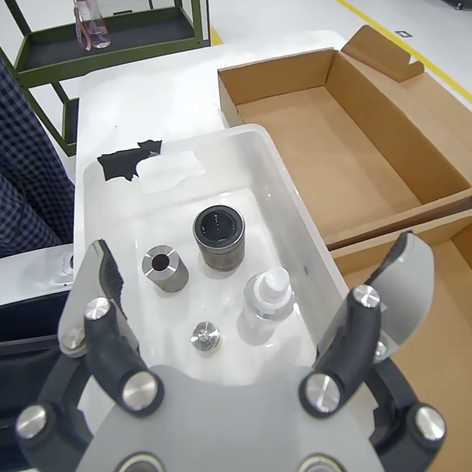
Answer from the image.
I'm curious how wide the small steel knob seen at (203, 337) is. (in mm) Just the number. 26
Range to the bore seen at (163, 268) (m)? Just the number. 0.258
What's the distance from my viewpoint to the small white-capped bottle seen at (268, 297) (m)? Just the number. 0.157
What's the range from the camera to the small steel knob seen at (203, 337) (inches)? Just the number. 8.4
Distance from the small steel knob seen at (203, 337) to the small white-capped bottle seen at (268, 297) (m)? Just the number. 0.093
